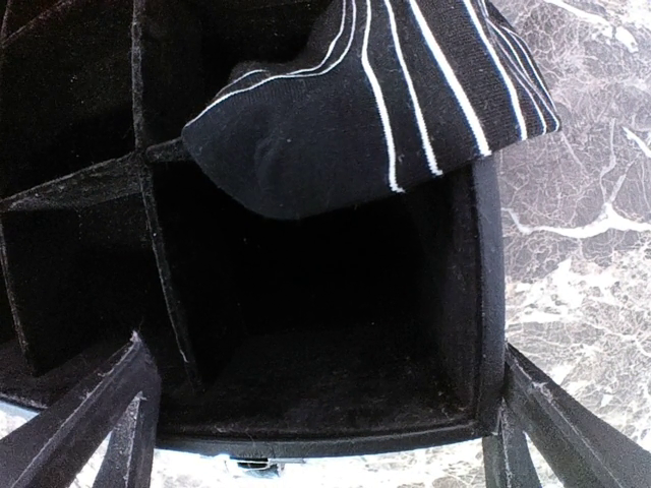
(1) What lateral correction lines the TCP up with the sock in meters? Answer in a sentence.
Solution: It's 0.017 meters right.
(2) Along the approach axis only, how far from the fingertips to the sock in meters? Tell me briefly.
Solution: 0.023 meters more.
